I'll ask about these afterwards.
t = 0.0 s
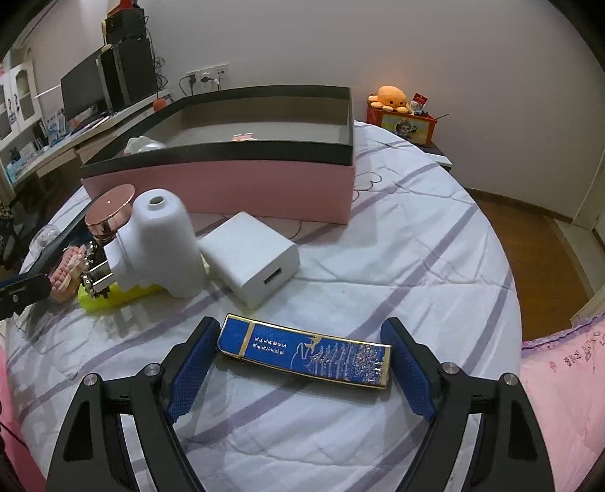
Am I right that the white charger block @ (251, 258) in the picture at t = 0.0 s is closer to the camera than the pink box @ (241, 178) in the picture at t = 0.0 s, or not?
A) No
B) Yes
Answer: B) Yes
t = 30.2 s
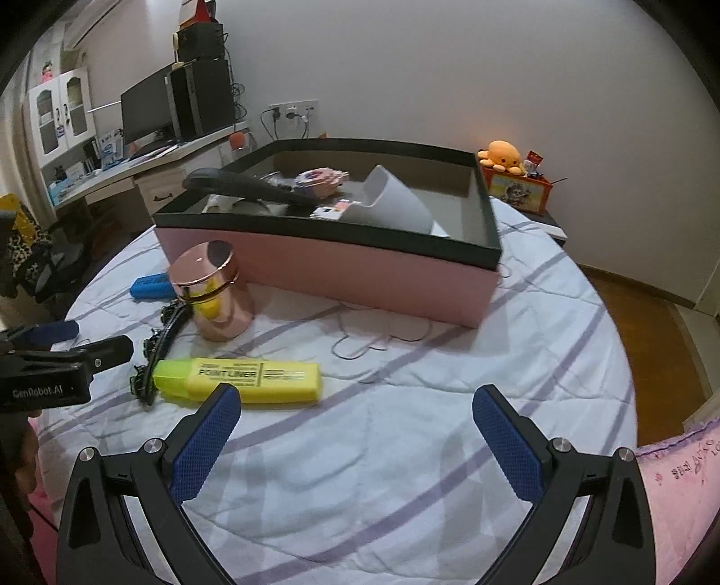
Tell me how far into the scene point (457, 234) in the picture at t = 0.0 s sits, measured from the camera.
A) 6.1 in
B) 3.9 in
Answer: A) 6.1 in
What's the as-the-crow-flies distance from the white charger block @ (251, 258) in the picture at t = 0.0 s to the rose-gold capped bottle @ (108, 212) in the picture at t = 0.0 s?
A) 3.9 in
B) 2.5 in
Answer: A) 3.9 in
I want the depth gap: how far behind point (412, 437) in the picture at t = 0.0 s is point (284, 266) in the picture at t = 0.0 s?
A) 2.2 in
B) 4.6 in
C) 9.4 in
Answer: A) 2.2 in
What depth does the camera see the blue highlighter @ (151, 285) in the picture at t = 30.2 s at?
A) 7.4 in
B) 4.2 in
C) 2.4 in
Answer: A) 7.4 in
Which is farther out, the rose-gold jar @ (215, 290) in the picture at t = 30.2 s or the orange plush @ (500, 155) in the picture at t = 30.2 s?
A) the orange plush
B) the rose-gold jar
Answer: A) the orange plush
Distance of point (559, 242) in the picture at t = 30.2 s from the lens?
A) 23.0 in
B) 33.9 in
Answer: B) 33.9 in
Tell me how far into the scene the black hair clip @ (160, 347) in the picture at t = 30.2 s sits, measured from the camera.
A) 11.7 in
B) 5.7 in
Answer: B) 5.7 in
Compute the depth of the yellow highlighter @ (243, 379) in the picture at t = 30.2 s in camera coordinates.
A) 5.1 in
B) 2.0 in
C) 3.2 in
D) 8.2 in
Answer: A) 5.1 in
